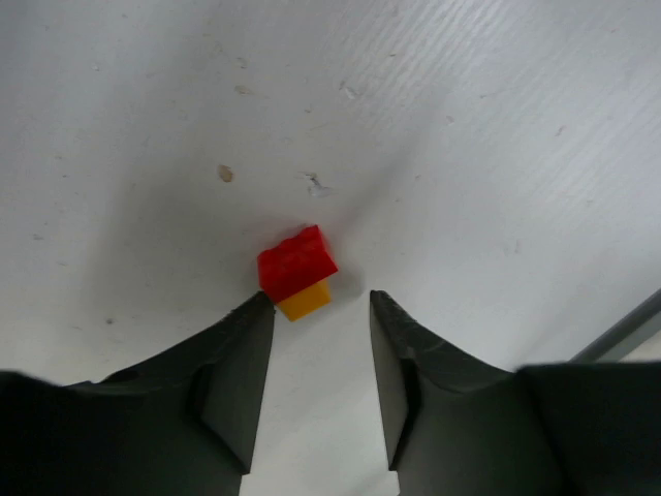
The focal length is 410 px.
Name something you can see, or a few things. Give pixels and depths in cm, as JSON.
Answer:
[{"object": "orange-yellow brick", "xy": [306, 301], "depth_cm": 13.4}]

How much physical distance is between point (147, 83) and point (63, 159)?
0.032m

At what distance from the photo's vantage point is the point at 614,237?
6.59 inches

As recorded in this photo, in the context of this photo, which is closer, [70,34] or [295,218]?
[70,34]

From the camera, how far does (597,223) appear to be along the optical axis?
0.527 ft

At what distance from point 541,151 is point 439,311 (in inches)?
2.93

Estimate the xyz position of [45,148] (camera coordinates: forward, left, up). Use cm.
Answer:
(10.5, 7.6, 2.8)

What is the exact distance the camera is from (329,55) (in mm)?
106

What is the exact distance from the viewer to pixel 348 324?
0.167 meters

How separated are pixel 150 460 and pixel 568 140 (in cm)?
14.8

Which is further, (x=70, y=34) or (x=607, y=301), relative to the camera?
(x=607, y=301)

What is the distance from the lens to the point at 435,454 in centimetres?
6.4

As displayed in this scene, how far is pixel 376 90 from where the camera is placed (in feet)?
0.371

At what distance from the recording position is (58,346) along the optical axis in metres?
0.144

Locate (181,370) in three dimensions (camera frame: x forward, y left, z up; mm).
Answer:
(77, 29, -22)

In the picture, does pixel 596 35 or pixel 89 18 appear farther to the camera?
pixel 596 35

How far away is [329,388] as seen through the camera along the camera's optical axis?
189mm
